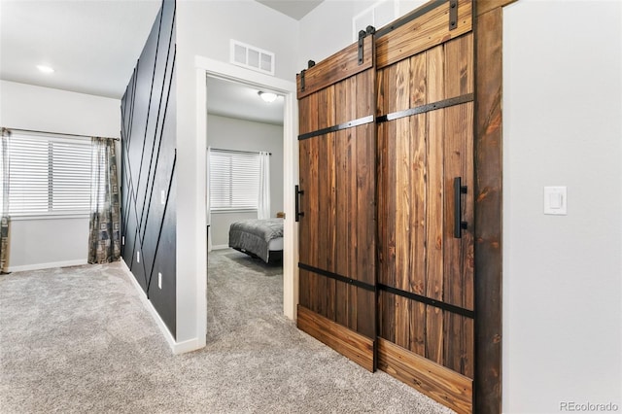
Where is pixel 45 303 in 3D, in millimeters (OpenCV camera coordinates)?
(-2848, 1036, 3139)

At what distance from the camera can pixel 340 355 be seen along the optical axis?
6.97 feet

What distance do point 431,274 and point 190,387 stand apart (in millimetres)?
1578

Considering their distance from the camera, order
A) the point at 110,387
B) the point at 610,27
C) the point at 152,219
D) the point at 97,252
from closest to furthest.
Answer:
1. the point at 610,27
2. the point at 110,387
3. the point at 152,219
4. the point at 97,252

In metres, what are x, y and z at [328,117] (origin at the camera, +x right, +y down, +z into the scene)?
(0.13, -0.69, 2.26)

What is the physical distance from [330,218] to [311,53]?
1.49 m

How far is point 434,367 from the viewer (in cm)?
165

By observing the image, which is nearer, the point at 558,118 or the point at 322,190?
the point at 558,118

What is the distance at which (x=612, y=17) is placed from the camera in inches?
44.1

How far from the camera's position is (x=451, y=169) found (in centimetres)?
157

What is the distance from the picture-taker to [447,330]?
1606mm

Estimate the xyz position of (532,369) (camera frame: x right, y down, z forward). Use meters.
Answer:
(1.02, 0.75, 1.36)

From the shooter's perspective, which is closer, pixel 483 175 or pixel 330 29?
pixel 483 175

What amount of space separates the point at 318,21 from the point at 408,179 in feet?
5.54

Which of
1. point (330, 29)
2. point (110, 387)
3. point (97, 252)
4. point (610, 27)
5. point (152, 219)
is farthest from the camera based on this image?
point (97, 252)

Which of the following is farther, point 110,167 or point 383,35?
point 110,167

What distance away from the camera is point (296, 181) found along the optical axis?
2682 millimetres

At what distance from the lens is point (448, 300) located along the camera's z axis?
1596 mm

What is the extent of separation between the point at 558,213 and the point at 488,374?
2.83 ft

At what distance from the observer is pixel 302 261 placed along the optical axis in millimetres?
2543

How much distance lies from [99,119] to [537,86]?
6.00 meters

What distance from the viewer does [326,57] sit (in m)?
2.42

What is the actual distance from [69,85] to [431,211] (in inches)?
218
